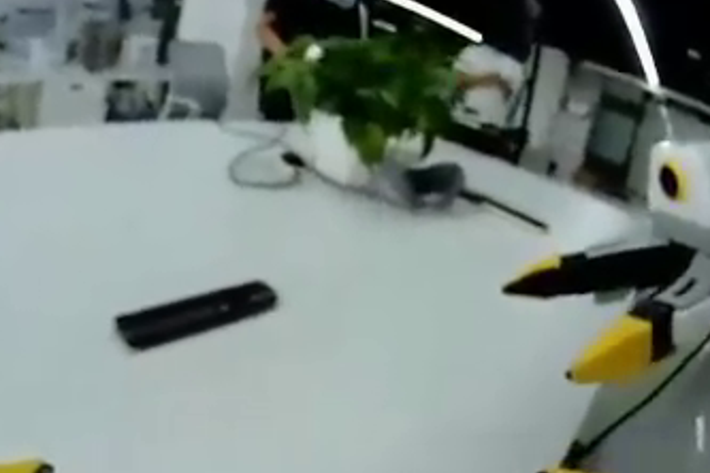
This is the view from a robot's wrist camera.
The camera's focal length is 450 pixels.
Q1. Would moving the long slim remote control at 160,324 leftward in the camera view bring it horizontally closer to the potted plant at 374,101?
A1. no

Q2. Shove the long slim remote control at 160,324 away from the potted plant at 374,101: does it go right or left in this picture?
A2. left

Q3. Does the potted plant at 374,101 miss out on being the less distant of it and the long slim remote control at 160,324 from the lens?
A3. yes

